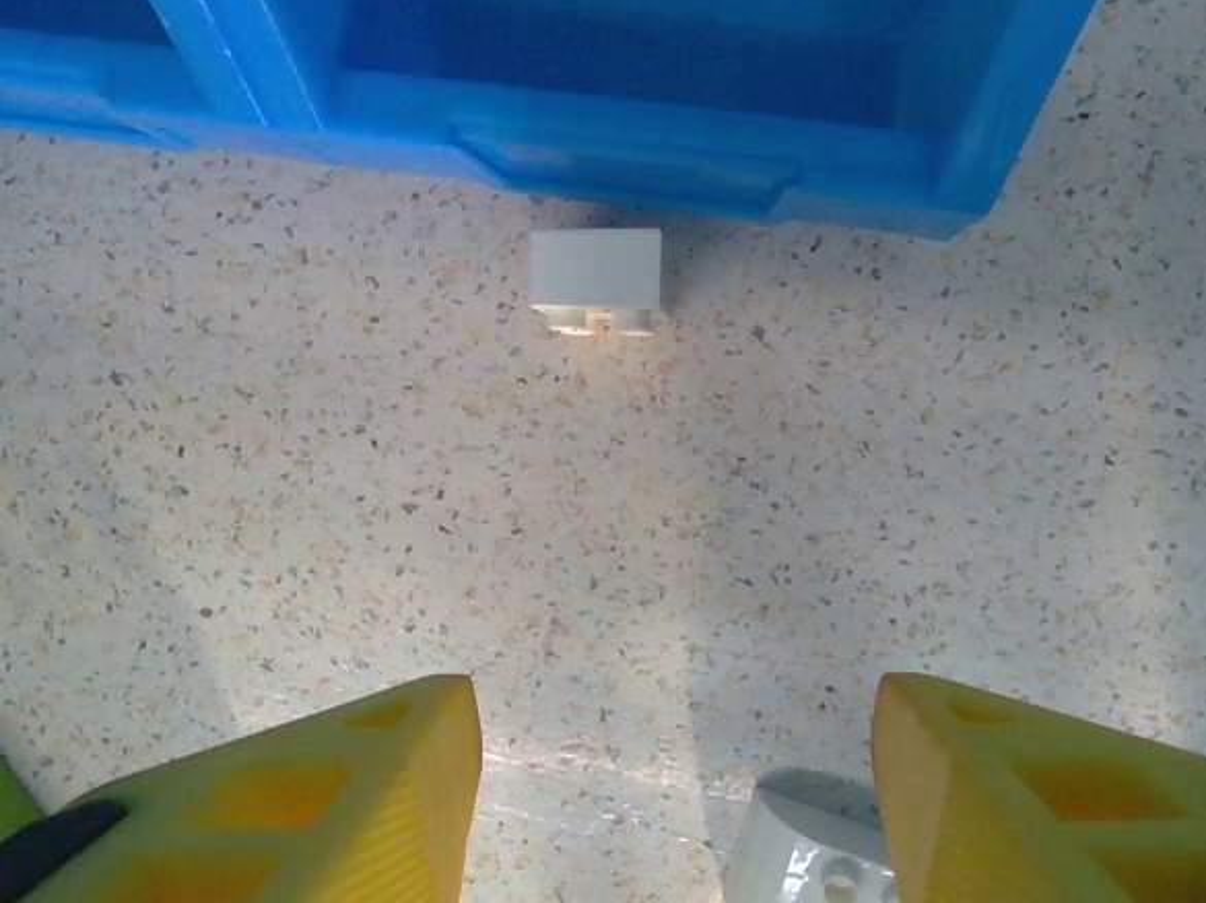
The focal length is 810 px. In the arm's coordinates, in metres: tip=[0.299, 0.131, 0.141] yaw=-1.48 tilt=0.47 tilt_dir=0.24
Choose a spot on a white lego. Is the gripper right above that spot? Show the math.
White lego: at (592, 275)
Going straight down, the gripper lands at: (708, 542)
Gap right in the image ~ -0.026 m
Gap up in the image ~ 0.069 m
Image right, in the arm's axes = (cos(yaw), sin(yaw)) = (cos(-1.48), sin(-1.48)) = (0.091, -0.996)
Image up, in the arm's axes = (-sin(yaw), cos(yaw)) = (0.996, 0.091)
Move = gap right * image right + gap up * image up = -0.026 * (0.091, -0.996) + 0.069 * (0.996, 0.091) = (0.066, 0.032) m
Goal = tip + move = (0.299, 0.131) + (0.066, 0.032) = (0.365, 0.163) m
Distance to move = sqrt(0.066**2 + 0.032**2) = 0.073 m
Lined up (within 0.02 m)? 0.073 >= 0.02, so no
